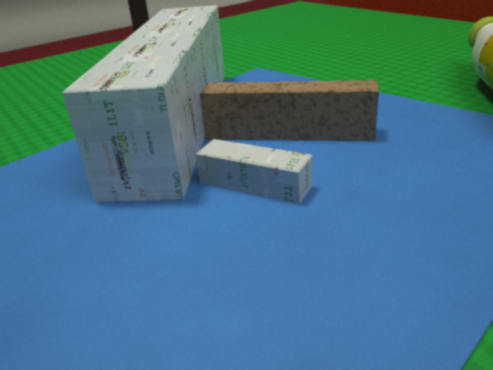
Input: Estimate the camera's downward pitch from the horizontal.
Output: 31°
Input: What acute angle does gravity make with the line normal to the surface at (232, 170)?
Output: 90°
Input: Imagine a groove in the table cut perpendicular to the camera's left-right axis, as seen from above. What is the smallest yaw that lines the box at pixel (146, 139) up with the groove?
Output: 6°
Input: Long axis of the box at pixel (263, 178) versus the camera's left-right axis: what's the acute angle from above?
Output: 28°
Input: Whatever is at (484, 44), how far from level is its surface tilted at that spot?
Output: 68°
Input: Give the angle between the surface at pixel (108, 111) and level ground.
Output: 90°
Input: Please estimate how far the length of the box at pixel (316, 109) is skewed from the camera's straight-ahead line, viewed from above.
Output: 77°
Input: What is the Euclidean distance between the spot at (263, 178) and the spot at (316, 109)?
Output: 3 inches
